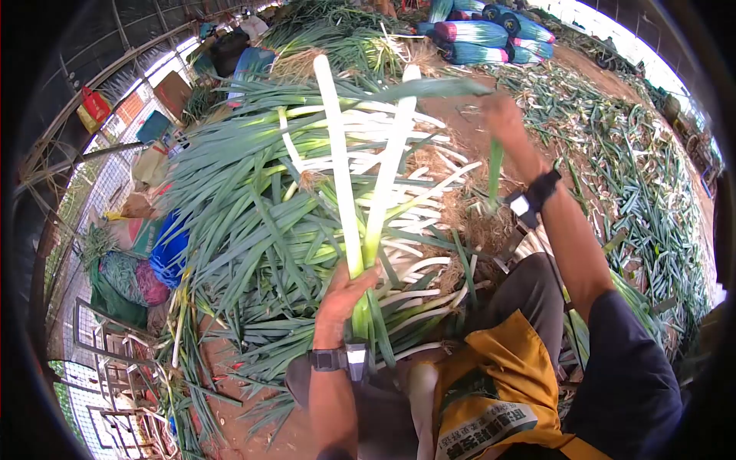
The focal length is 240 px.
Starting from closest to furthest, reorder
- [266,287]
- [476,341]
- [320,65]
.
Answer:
[320,65], [476,341], [266,287]

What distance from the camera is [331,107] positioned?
0.903ft

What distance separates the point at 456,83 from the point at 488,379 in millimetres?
544

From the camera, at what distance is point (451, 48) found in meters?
1.527

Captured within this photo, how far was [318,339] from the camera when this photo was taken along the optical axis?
322 millimetres

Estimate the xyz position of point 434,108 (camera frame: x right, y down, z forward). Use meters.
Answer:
(0.408, -0.799, 1.347)

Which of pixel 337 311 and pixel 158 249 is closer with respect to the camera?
pixel 337 311

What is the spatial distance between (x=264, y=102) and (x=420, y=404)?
3.031ft

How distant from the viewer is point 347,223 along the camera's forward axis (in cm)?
33.0

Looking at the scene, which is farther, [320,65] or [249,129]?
[249,129]

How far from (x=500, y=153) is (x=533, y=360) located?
41.5 centimetres

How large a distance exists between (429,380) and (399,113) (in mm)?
754

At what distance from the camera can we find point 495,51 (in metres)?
1.520

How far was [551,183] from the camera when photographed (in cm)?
26.5

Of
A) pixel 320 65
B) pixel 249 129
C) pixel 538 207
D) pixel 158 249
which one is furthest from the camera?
pixel 158 249

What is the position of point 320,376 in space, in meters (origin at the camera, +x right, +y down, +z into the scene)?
(-0.078, 0.220, 0.304)

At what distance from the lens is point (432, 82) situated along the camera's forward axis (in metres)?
0.277

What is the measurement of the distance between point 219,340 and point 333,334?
0.904 metres

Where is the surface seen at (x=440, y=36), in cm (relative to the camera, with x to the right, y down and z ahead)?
(59.8, -170.2, 146.9)

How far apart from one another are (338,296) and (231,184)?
1.683ft

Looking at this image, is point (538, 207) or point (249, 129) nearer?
point (538, 207)

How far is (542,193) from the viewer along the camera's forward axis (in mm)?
282

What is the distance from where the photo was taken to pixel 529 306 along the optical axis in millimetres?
379
